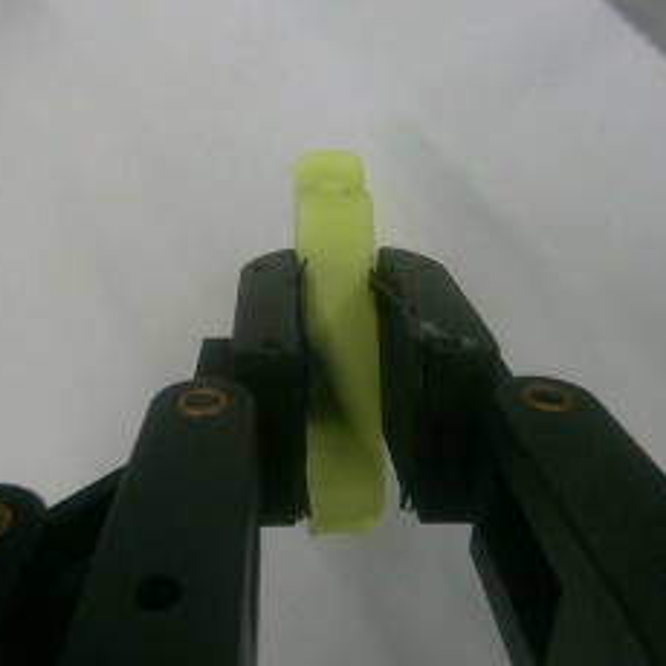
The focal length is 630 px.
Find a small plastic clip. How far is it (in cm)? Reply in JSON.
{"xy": [337, 351], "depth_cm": 9.4}
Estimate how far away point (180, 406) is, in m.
0.073
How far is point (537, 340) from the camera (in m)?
0.128
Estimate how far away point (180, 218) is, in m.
0.162
